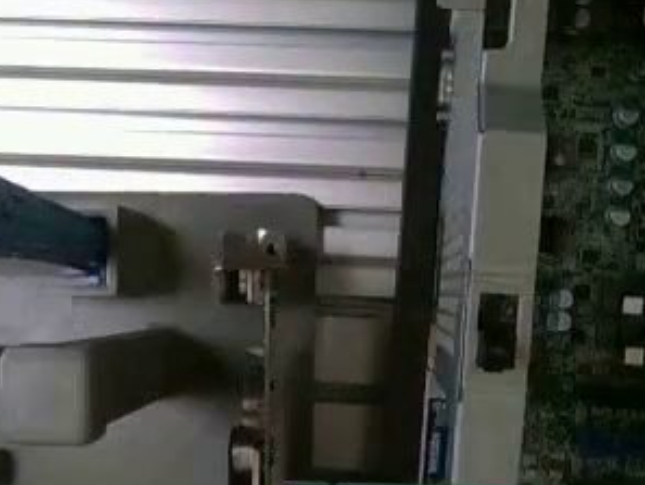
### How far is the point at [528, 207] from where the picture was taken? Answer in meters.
0.215m.

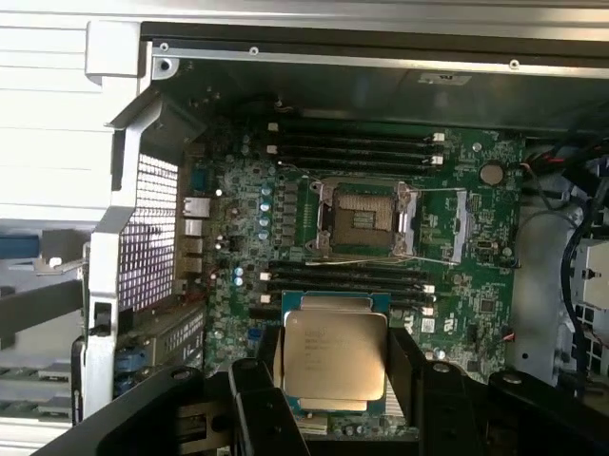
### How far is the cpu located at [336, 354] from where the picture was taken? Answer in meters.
0.136m.

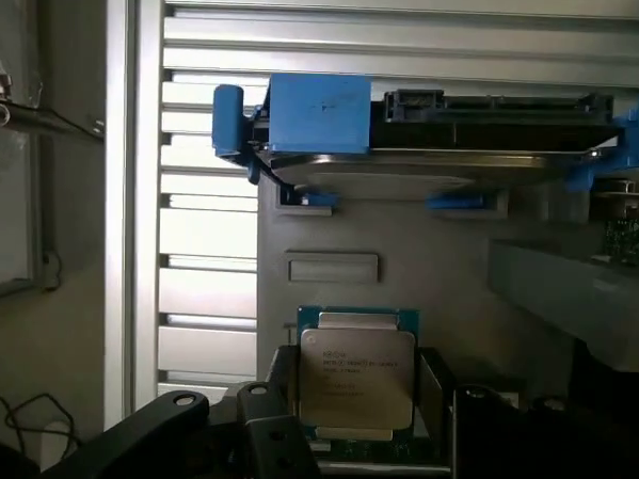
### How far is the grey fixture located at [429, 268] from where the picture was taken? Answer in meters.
0.261m.

